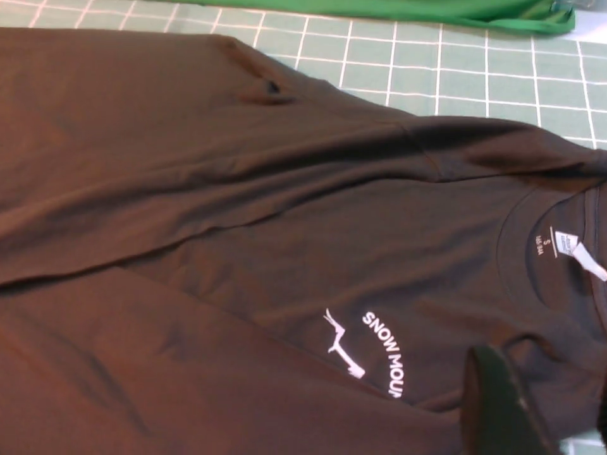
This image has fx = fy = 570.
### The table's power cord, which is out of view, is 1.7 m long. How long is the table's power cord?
The power cord is 1.7 m long.

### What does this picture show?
A dark shirt with a white printed logo lies partly folded on a green surface with white grid lines, with some bright green fabric at the top edge.

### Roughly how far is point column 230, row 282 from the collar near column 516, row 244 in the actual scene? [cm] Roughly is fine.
~22 cm

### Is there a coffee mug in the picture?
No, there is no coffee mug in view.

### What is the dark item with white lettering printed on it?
A dark shirt

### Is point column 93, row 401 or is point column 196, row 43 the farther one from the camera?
The farther one is point column 196, row 43.

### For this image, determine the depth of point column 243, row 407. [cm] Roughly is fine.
Estimated at 38 cm.

